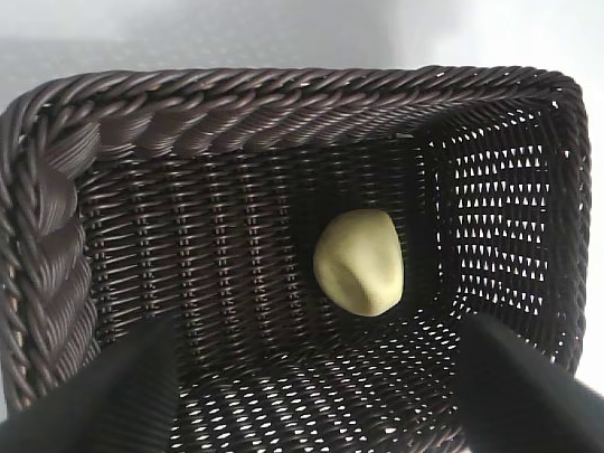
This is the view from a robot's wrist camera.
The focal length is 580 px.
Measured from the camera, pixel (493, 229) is 33 centimeters away.
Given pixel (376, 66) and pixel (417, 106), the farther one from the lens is pixel (376, 66).
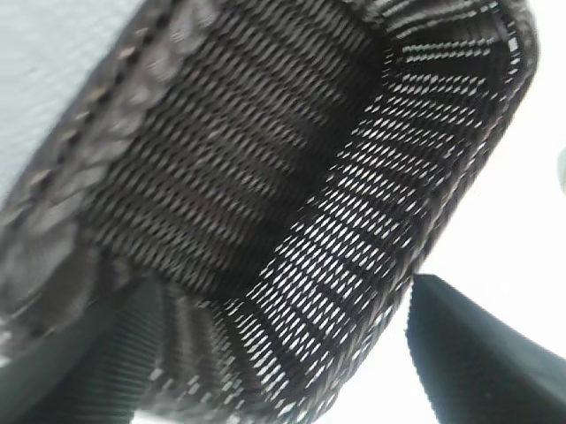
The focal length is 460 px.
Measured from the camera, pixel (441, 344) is 11 centimeters away.
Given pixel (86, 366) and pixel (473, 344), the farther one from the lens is pixel (473, 344).
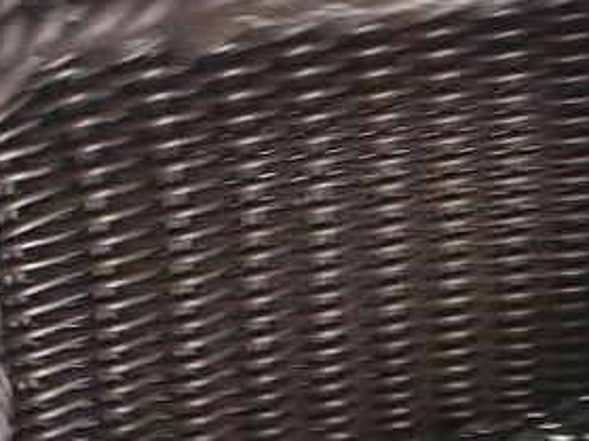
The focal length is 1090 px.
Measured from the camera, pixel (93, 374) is 25 centimeters away.
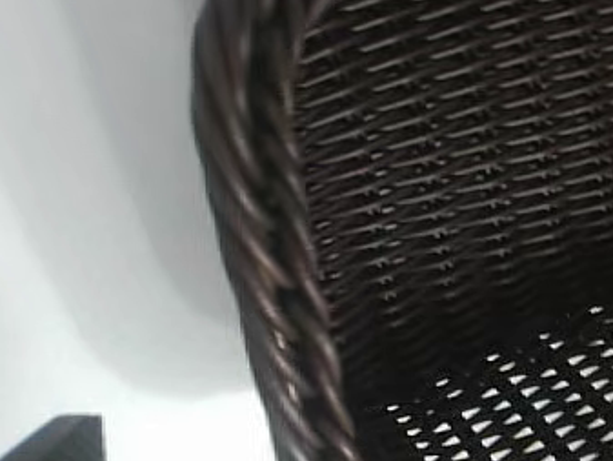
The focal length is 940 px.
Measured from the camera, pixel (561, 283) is 29 centimeters away.
